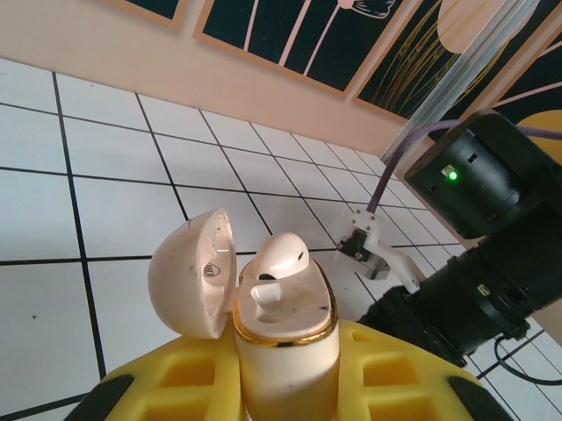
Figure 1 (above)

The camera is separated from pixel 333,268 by 16 inches.
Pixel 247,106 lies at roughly 24 inches from the camera.
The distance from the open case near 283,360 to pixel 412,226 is 25 inches.
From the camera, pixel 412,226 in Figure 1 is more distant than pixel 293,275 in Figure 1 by 22 inches.
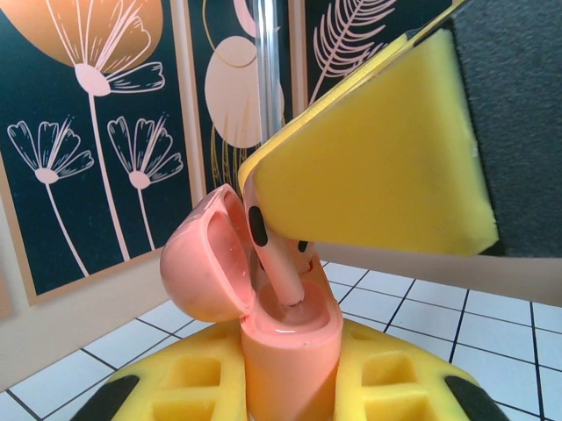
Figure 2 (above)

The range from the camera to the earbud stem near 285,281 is 3 inches.
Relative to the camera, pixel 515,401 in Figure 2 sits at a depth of 16 inches.
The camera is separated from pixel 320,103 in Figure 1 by 26 inches.
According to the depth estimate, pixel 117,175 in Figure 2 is 23 inches from the camera.
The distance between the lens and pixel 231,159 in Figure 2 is 32 inches.
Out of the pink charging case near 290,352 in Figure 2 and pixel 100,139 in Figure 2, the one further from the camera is pixel 100,139 in Figure 2.
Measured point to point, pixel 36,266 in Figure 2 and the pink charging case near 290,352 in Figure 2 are 22 inches apart.
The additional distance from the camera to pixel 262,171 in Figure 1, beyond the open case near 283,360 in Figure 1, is 18 inches.
